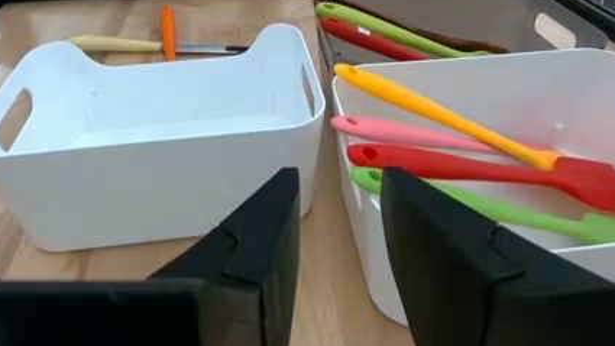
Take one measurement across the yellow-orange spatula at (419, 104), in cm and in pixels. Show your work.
Actual size ≈ 15.4 cm
Endpoints: (334, 67), (553, 163)
Apparent size = √((553 - 334)² + (163 - 67)²) = 239 px
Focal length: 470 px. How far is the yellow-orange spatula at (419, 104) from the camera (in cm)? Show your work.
Distance from the camera = focal length · actual size / apparent size = 470 · 15.4 / 239 = 30.3 cm
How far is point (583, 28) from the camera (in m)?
0.350
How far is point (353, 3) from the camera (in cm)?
40.6
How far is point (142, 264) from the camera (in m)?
0.276
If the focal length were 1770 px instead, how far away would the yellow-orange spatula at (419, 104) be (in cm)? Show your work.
Distance from the camera = focal length · actual size / apparent size = 1770 · 15.4 / 239 = 114.1 cm
